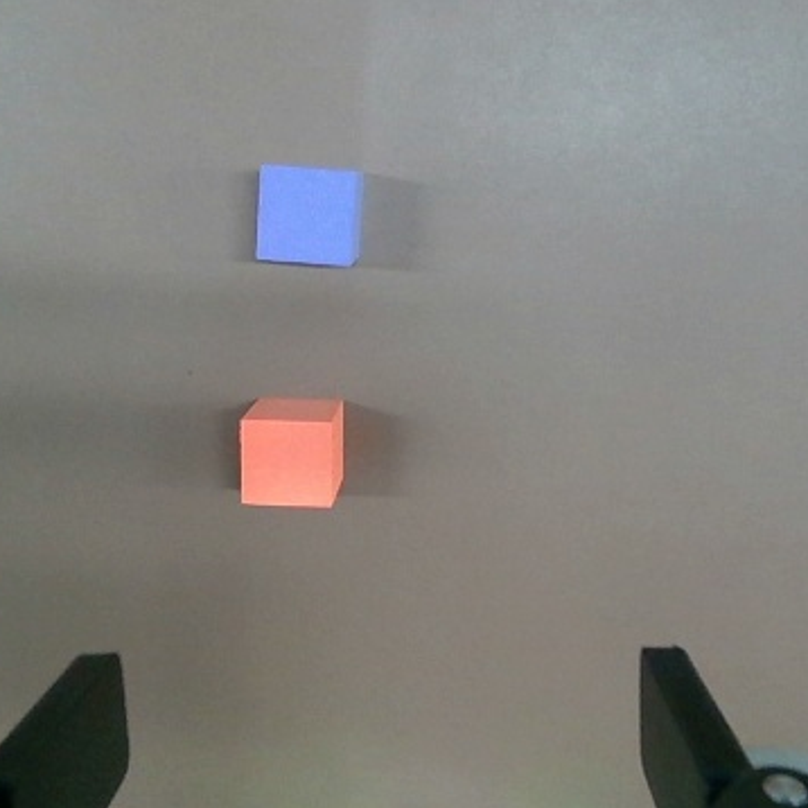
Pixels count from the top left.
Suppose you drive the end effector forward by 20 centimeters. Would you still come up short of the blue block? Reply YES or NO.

YES

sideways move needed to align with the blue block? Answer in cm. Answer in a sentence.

The off-center distance of the blue block from the gripper centerline is 7.0 centimeters to the left.

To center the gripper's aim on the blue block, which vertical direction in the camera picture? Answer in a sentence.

To point straight at the blue block, the robot's hand shifts in its camera picture up.

